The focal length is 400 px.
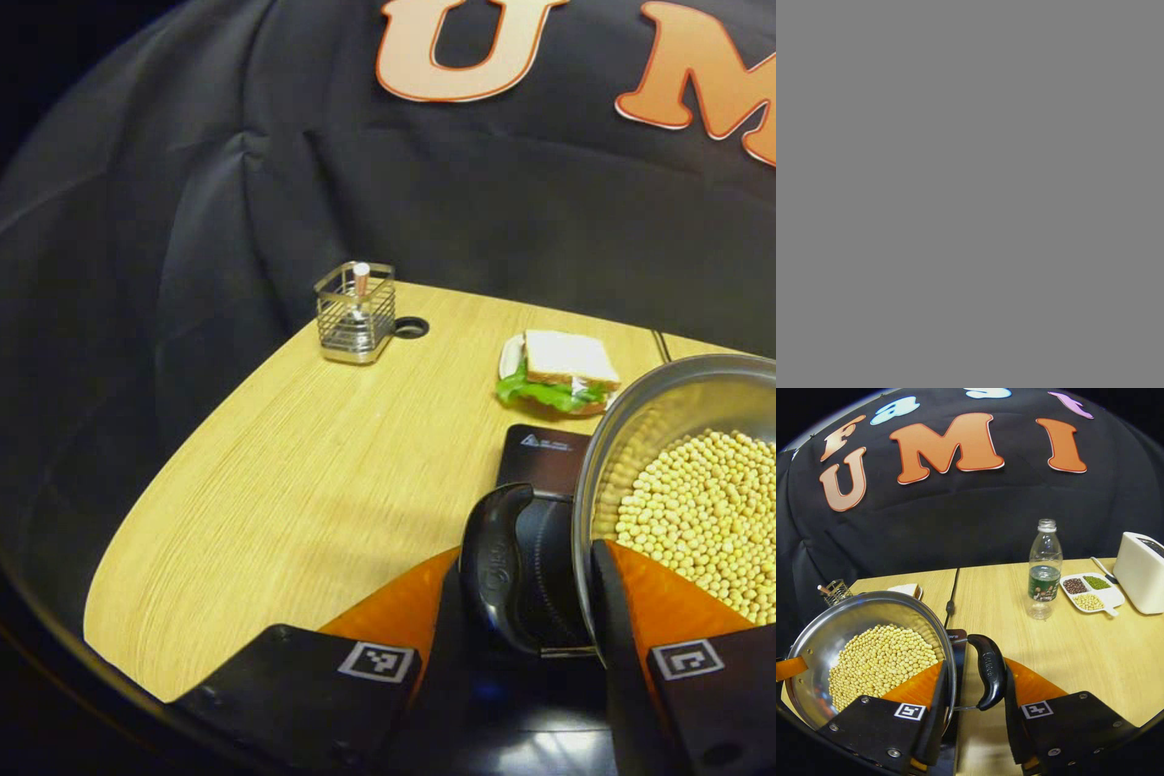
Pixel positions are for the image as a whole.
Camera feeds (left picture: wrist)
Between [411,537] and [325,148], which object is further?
[325,148]

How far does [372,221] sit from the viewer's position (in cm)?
69.5

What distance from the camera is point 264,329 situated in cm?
85.6

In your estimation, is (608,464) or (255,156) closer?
(608,464)

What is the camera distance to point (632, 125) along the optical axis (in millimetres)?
369

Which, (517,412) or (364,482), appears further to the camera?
(517,412)

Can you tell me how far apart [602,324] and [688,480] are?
0.429m

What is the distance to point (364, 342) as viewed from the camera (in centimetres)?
47.3

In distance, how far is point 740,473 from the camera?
0.533 ft

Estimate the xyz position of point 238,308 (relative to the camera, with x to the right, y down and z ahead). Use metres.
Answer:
(-0.327, -0.175, 0.771)

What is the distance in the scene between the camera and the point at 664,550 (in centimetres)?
14.5

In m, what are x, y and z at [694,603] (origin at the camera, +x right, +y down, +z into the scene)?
(0.072, 0.069, 0.065)

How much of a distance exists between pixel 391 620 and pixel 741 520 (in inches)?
7.95

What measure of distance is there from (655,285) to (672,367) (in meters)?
0.496

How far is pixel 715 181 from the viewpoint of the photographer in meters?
0.358

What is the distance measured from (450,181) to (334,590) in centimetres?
65.5

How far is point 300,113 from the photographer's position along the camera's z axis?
573 millimetres
